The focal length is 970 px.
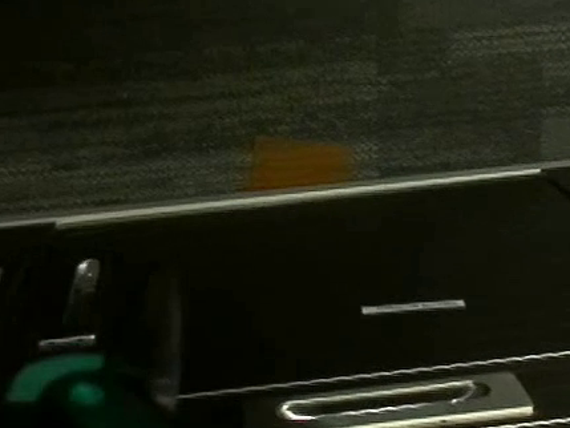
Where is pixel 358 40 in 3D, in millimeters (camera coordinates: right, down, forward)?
(95, -227, 1266)

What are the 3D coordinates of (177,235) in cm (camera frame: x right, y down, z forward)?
(-11.5, 2.3, 104.0)

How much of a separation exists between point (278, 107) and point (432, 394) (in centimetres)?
65.2

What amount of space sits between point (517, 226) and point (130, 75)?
546 millimetres

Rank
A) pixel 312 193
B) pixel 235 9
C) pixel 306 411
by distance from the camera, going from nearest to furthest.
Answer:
1. pixel 306 411
2. pixel 312 193
3. pixel 235 9

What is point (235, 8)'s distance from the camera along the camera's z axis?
4.064 feet

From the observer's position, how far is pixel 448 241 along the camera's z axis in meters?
0.972

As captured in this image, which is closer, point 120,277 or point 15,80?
point 120,277

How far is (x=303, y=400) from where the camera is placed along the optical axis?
0.713 m

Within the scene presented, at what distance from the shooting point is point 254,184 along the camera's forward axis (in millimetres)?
1321

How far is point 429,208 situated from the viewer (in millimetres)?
1063

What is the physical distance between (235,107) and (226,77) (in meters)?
0.041

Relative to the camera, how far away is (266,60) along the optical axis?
1.265 m

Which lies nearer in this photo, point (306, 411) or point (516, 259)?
point (306, 411)

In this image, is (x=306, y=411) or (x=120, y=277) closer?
(x=306, y=411)

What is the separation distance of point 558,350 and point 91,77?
73.5 centimetres

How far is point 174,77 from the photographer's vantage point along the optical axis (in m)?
1.263

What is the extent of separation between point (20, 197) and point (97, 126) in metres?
0.144

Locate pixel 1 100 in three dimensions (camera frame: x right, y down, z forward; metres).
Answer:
(-0.369, -0.148, 1.253)

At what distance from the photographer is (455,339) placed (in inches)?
30.69

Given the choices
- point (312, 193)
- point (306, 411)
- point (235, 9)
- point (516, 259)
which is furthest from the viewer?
point (235, 9)

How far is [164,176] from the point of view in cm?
130.7

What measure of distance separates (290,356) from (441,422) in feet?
0.494
